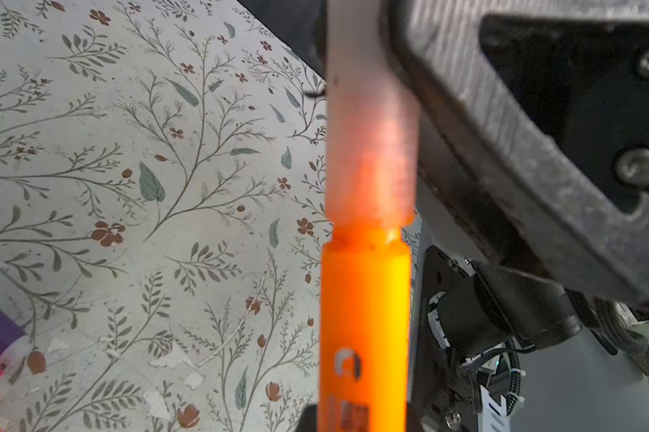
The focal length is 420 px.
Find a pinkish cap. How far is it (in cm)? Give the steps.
Position in the image: (365, 107)
Endpoints: (326, 97), (415, 97)
Size in pixels = 415 - 326 = 89 px
True size ~ 1.4 cm
Depth = focal length * true size / size in pixels = 420 * 1.4 / 89 = 6.6 cm
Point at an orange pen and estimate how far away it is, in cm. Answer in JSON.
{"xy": [362, 332], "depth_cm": 6.5}
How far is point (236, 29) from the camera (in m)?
0.50
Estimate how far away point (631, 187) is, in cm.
8.5
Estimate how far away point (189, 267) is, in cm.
28.6
